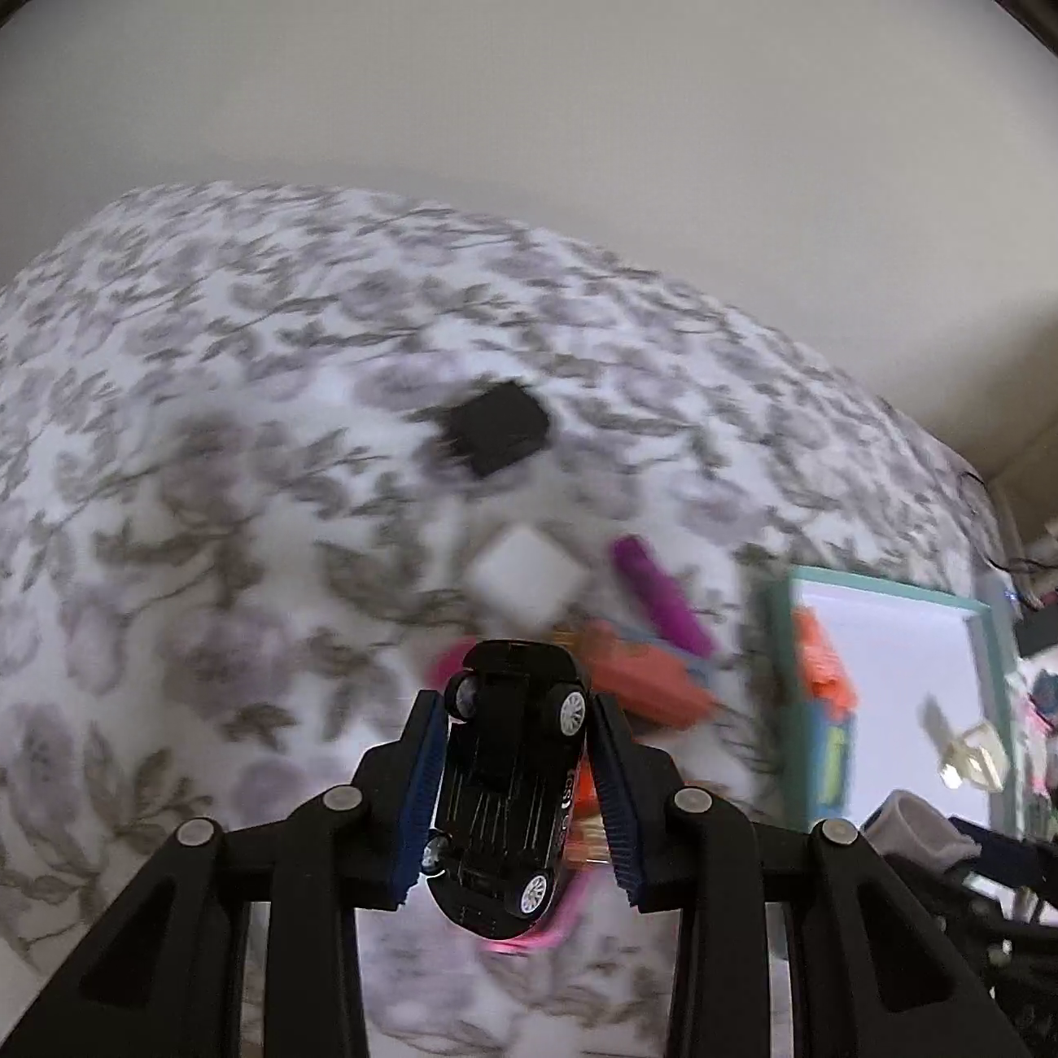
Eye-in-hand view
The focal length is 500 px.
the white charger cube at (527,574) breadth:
4.5 cm
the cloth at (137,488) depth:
22.3 cm
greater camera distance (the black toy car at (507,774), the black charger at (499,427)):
the black charger
